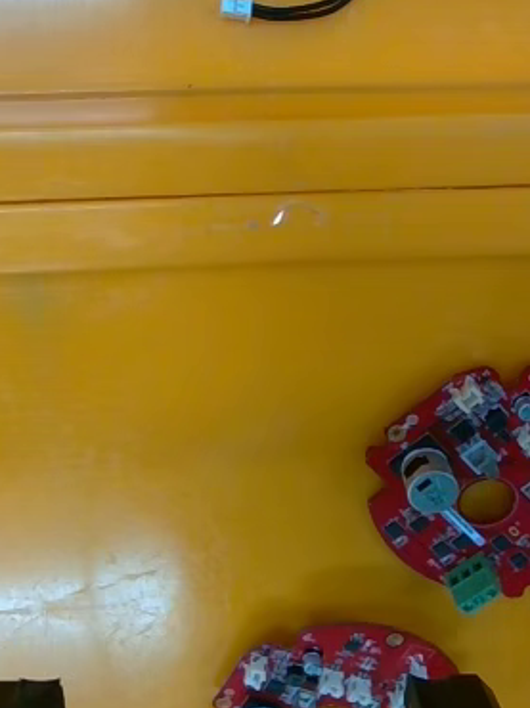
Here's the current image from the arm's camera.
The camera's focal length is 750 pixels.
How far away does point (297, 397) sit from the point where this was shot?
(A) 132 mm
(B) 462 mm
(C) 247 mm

C

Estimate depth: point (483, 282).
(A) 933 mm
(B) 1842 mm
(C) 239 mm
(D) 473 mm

C

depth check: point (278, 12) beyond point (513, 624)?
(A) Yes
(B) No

B

